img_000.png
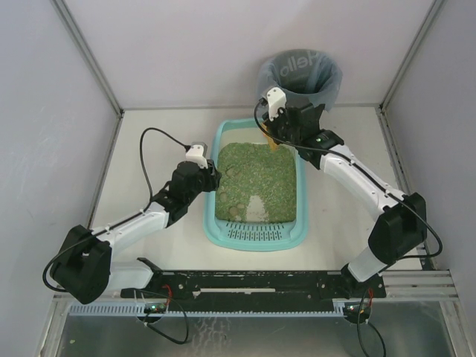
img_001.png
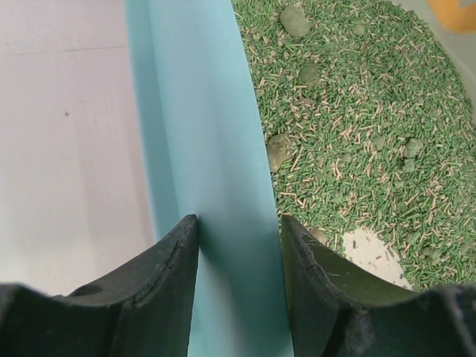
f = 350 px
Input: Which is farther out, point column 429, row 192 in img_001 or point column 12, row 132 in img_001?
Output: point column 429, row 192 in img_001
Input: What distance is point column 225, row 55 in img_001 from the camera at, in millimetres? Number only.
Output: 127
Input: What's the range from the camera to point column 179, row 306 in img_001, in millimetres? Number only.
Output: 103
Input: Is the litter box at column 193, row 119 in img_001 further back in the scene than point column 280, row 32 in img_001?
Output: no
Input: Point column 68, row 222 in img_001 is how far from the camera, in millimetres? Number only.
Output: 249
